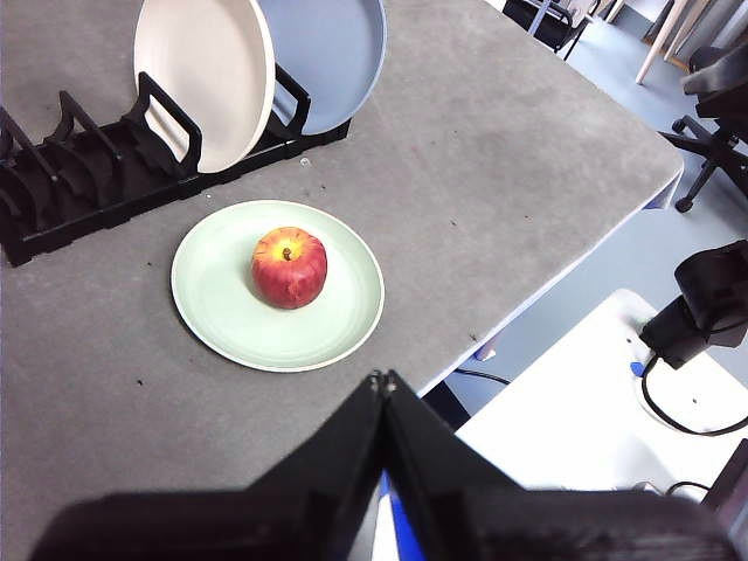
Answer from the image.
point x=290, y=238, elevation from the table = 1.8 inches
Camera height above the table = 17.6 inches
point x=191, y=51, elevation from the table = 3.7 inches
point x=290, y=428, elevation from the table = 0.0 inches
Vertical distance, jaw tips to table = 12.9 inches
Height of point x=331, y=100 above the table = 2.6 inches
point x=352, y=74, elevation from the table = 3.8 inches
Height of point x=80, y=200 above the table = 0.7 inches
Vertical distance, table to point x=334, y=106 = 2.5 inches
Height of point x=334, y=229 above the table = 0.8 inches
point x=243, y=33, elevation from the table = 5.9 inches
